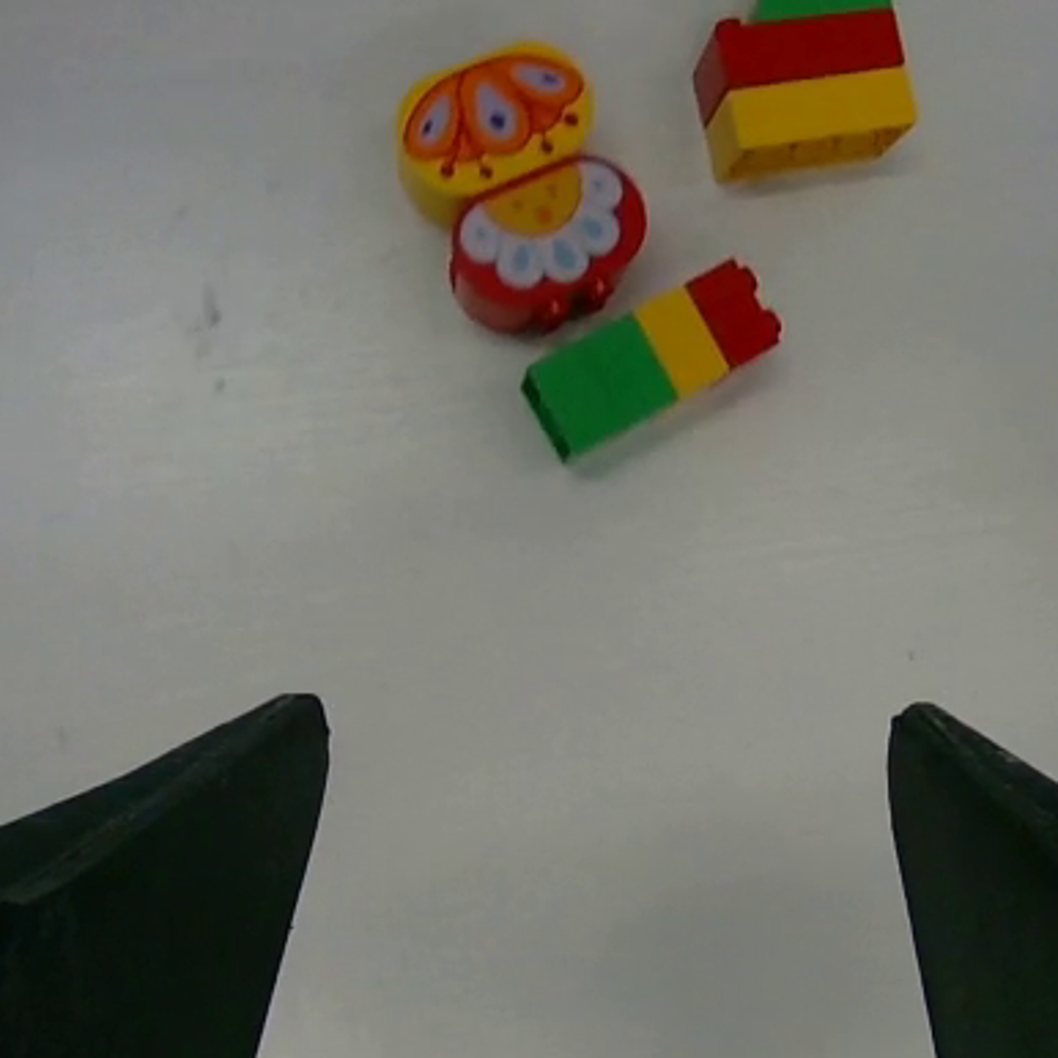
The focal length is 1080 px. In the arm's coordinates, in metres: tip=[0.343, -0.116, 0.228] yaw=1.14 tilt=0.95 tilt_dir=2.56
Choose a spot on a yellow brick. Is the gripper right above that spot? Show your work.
Yellow brick: at (670, 322)
Where the gripper would land: (488, 684)
Offset right in the picture ~ 0.053 m
Offset up in the picture ~ 0.115 m
Picture right, in the arm's axes = (cos(yaw), sin(yaw)) = (cos(1.14), sin(1.14)) = (0.418, 0.909)
Picture up, in the arm's axes = (-sin(yaw), cos(yaw)) = (-0.909, 0.418)
Move = offset right * picture right + offset up * picture up = 0.053 * (0.418, 0.909) + 0.115 * (-0.909, 0.418) = (-0.082, 0.096) m
New position = tip + move = (0.343, -0.116) + (-0.082, 0.096) = (0.261, -0.020) m
Length of the move = sqrt((-0.082)**2 + 0.096**2) = 0.126 m
Lined up (within 0.02 m)? 0.126 >= 0.02, so no
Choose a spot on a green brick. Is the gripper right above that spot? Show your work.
Green brick: at (598, 385)
Where the gripper would land: (488, 684)
Offset right in the picture ~ 0.030 m
Offset up in the picture ~ 0.093 m
Picture right, in the arm's axes = (cos(yaw), sin(yaw)) = (cos(1.14), sin(1.14)) = (0.418, 0.909)
Picture up, in the arm's axes = (-sin(yaw), cos(yaw)) = (-0.909, 0.418)
Move = offset right * picture right + offset up * picture up = 0.030 * (0.418, 0.909) + 0.093 * (-0.909, 0.418) = (-0.072, 0.066) m
New position = tip + move = (0.343, -0.116) + (-0.072, 0.066) = (0.271, -0.050) m
Length of the move = sqrt((-0.072)**2 + 0.066**2) = 0.098 m
Lined up (within 0.02 m)? 0.098 >= 0.02, so no
